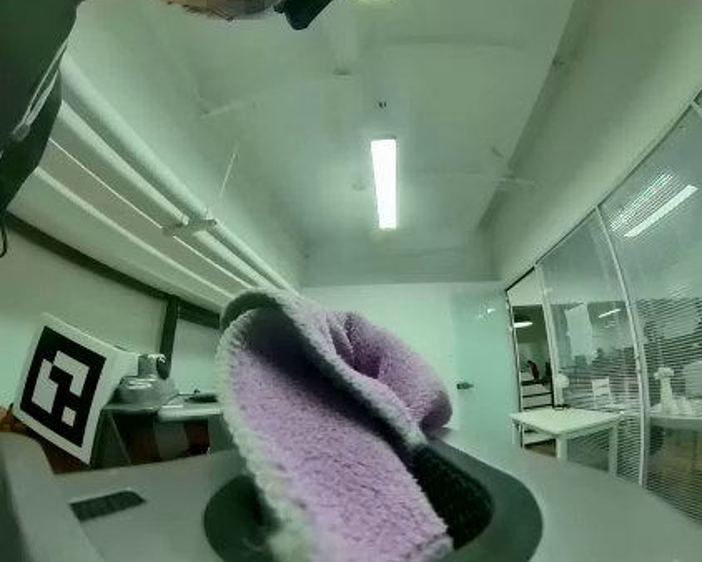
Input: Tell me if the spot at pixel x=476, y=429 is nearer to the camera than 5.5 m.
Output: yes
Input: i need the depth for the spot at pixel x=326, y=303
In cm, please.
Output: 355.4 cm
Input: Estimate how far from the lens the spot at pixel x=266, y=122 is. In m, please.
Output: 2.049 m
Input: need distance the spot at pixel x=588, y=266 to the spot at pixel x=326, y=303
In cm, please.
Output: 306.5 cm
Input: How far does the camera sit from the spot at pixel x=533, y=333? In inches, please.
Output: 112.5 in
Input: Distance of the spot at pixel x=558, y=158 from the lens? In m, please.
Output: 1.759 m
